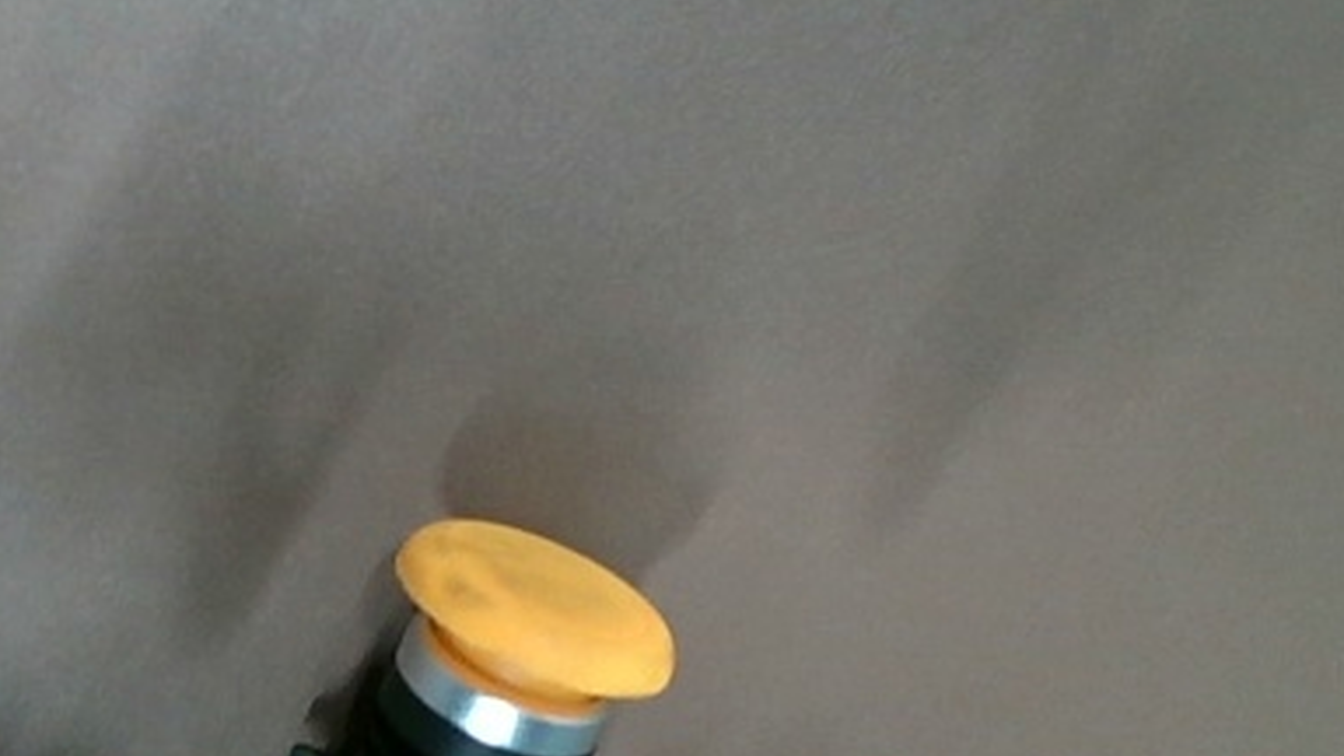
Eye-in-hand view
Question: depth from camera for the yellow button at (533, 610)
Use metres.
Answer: 0.17 m

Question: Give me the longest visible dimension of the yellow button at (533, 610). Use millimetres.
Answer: 37 mm

